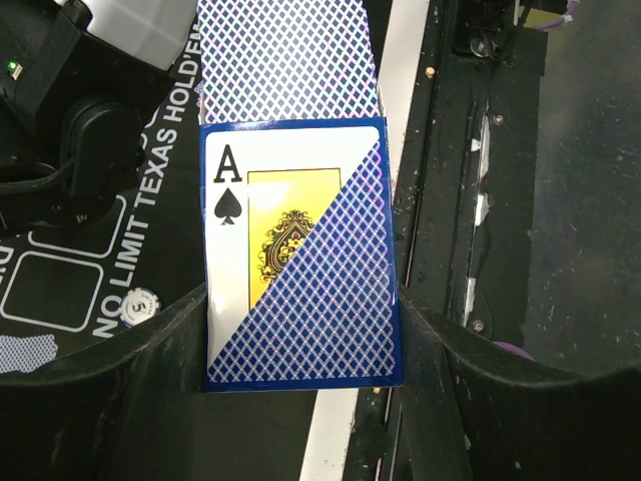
Which is farther from the spot the photo was taken from, the deck at (321, 301) or the spot at (585, 365)? Tell me briefly. The spot at (585, 365).
Guess how far the spot at (464, 155) is from the lens. Give it in millimeters. Tell me briefly. 450 mm.
Tell me the distance from the camera to the spot at (534, 257). Give it in millimeters. Tell me briefly. Maybe 418 mm.
Estimate the distance from the camera to the spot at (235, 436). Give it in millimeters. Tell me briefly. Around 55 mm.
Q: distance between the deck at (321, 301) and the spot at (235, 436) (millimeters)? Answer in a sentence. It's about 72 mm.
